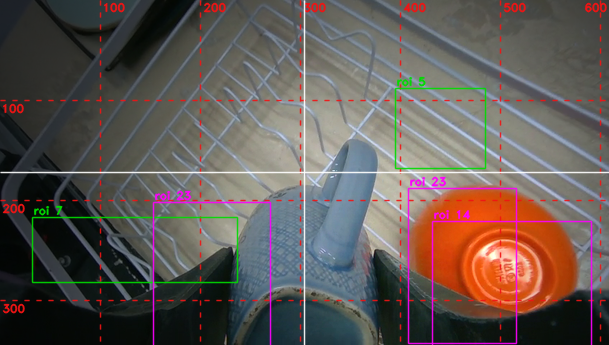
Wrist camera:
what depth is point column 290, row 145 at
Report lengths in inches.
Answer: 12.7 inches
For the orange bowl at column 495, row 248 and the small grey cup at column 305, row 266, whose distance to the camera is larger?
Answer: The orange bowl
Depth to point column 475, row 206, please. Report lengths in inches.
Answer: 8.2 inches
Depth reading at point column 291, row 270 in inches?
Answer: 3.7 inches
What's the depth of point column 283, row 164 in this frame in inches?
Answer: 12.8 inches
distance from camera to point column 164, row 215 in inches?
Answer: 14.0 inches
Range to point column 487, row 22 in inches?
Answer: 11.4 inches
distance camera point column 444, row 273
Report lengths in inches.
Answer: 8.0 inches
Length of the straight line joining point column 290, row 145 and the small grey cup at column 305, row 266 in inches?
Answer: 9.3 inches
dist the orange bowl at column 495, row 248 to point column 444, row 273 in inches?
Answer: 1.4 inches
